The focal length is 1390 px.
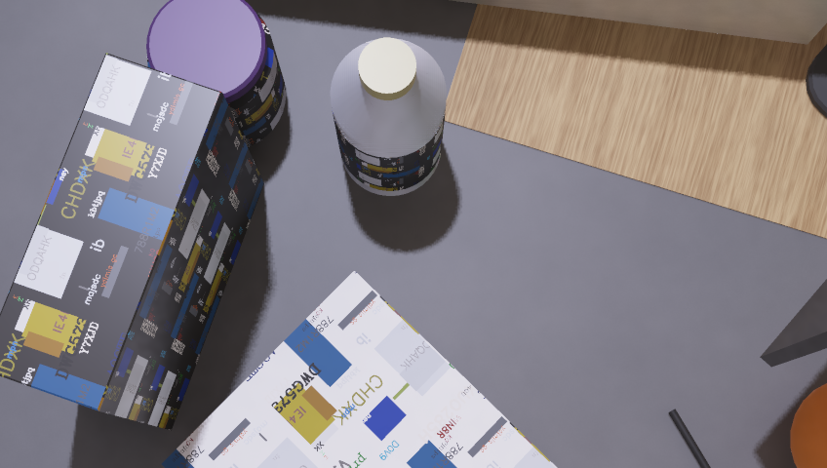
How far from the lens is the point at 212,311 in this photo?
2.781 feet

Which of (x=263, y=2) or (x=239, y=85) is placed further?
(x=263, y=2)

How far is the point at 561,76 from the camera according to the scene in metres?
0.890

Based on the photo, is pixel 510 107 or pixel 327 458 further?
pixel 510 107

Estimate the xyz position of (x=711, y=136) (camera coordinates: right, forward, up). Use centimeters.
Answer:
(18.9, 88.3, 6.2)

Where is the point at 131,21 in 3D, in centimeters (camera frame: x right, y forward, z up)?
(-18.2, 89.7, 13.7)

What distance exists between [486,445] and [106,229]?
10.79 inches

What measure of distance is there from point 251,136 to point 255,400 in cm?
16.3

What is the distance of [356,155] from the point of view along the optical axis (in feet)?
2.612

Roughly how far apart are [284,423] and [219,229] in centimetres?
12.3

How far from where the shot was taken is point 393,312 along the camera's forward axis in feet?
2.722

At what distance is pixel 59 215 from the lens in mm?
663

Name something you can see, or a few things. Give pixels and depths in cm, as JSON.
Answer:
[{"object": "box", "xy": [132, 247], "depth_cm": 66.1}, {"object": "jar", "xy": [222, 58], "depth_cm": 77.8}]

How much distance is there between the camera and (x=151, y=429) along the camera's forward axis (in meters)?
0.849

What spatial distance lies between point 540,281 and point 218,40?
250 mm

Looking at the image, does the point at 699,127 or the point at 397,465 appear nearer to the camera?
the point at 397,465

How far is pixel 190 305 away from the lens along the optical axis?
77.6cm

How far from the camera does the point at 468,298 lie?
0.865 metres
